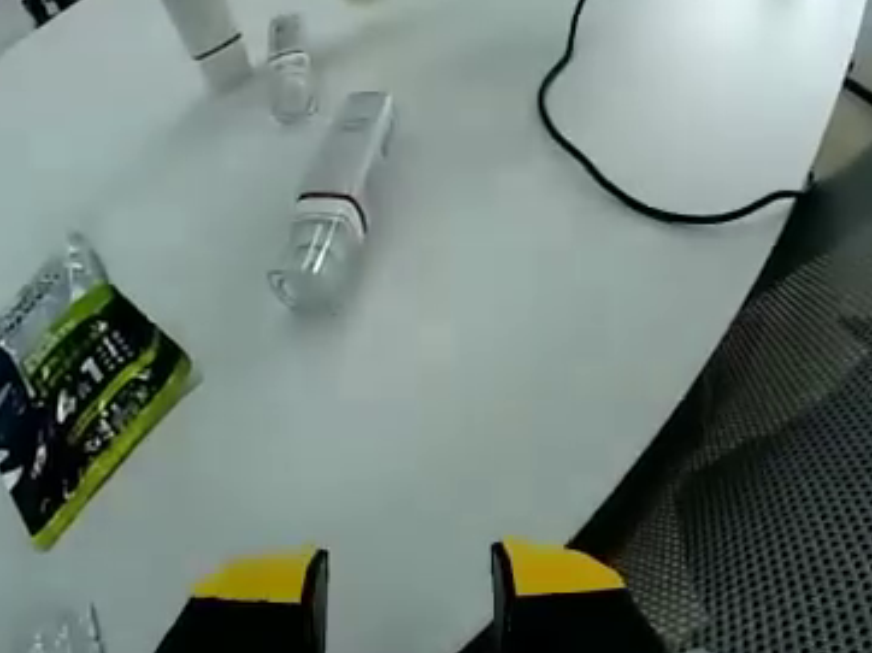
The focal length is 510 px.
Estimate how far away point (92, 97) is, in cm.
38.7
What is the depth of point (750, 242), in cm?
19.5
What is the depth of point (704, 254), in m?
0.195
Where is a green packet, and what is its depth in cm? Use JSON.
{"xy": [75, 374], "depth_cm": 20.5}
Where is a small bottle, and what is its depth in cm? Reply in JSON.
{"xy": [311, 278], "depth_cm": 19.1}
